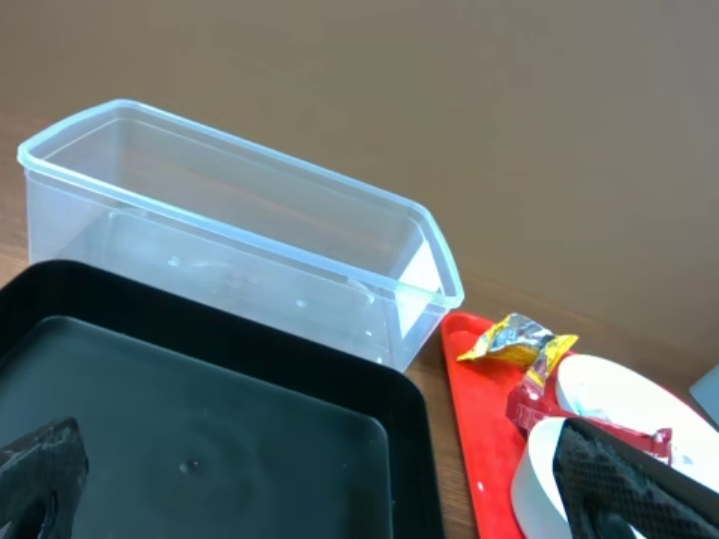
(1) distance pixel [331, 391] and pixel [131, 427]
In millimeters, please.
Solution: 134
(2) From where this photo was taken, how far away is pixel [331, 391] in millimeters?
Solution: 344
(3) Which one's nearer, pixel [231, 107] or pixel [131, 427]?
Solution: pixel [131, 427]
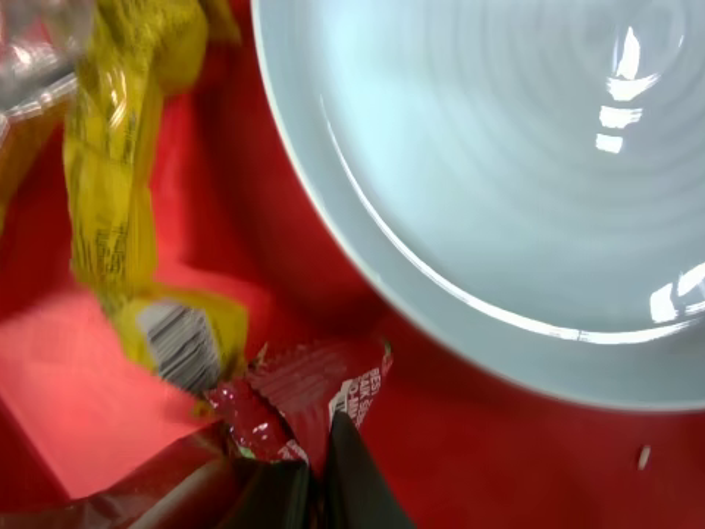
(4) distance pixel [253, 69] and pixel [344, 497]
In millimeters, please.
Solution: 102
(5) From where this photo was taken, how far away is pixel [570, 376] in millimeters?
Solution: 113
(6) Which one's nearer, pixel [344, 497] or pixel [159, 300]?
Solution: pixel [344, 497]
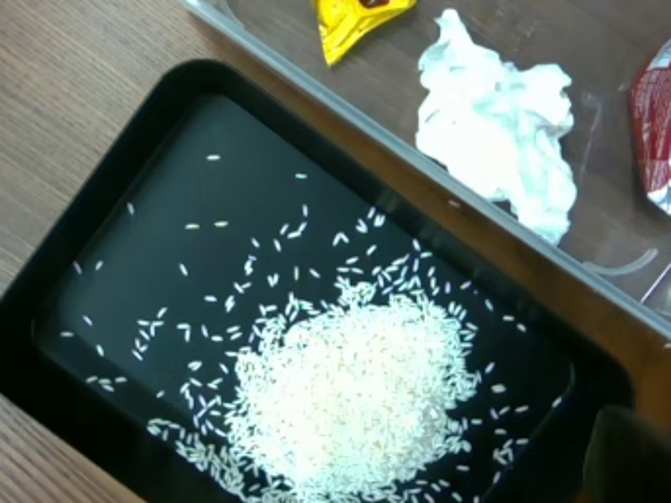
(7) distance pixel [484, 370] and pixel [597, 394]
In millimeters, please.
Solution: 58
(8) From where this photo was taken, how far away is pixel [196, 59] in millimeters?
Solution: 313
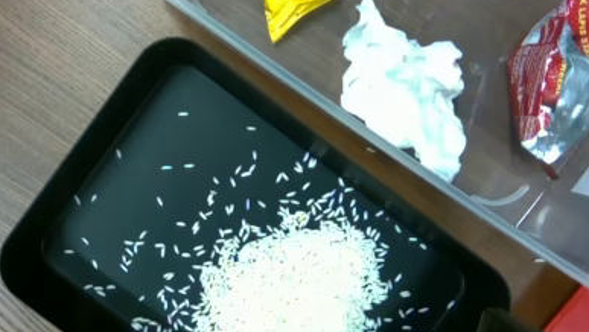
(9) distance pixel [309, 297] and pixel [191, 309]
In millimeters, please.
Solution: 81
(10) From where this photo was taken, how far away is pixel [309, 297] in millimeters?
Solution: 337
